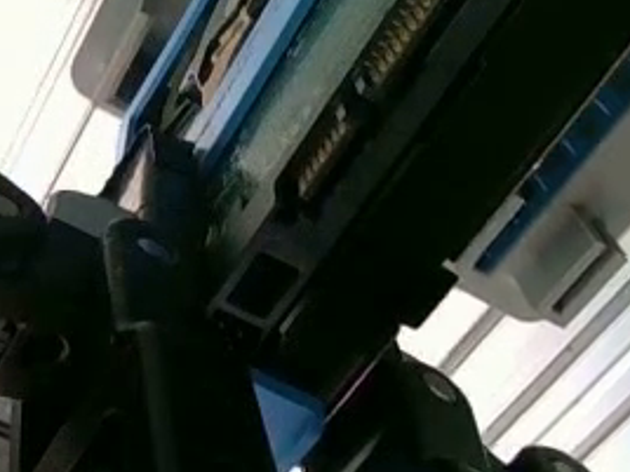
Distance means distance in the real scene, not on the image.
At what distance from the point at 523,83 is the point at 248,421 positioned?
1.80 inches

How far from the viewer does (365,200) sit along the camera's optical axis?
0.108 m

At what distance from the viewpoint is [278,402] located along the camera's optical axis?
0.117m

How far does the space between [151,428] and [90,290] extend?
0.033 metres

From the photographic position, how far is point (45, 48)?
0.318 meters

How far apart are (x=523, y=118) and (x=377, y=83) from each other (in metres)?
0.016

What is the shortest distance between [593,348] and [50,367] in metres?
0.329

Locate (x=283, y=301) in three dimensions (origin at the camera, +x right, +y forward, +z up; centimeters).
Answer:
(-0.4, 11.3, -0.8)

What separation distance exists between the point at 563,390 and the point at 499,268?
7.8cm

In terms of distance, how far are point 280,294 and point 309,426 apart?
0.065 ft

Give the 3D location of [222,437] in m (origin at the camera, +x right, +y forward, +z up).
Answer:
(-0.009, 0.085, -0.019)

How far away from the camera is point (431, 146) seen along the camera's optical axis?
105 mm

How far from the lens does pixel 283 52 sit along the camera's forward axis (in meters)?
0.136

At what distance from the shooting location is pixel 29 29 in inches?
12.38

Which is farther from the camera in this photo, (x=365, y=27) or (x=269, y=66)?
(x=269, y=66)

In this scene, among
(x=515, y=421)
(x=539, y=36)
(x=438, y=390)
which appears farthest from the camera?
(x=515, y=421)

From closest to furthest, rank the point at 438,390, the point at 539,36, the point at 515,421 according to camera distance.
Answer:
the point at 539,36, the point at 438,390, the point at 515,421

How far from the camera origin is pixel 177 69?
197 mm

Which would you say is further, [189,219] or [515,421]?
[515,421]

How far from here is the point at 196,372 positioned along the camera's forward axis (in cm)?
9.3

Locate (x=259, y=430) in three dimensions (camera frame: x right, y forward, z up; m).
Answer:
(-0.005, 0.090, -0.019)

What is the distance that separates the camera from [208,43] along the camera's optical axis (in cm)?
18.3

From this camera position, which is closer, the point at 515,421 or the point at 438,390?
the point at 438,390
